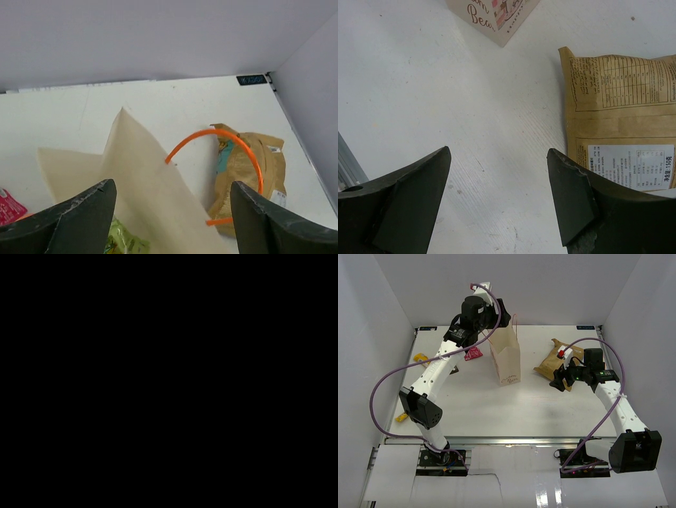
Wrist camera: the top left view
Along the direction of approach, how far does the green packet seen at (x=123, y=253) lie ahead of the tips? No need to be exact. 0.06 meters
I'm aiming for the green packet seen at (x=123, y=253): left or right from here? left
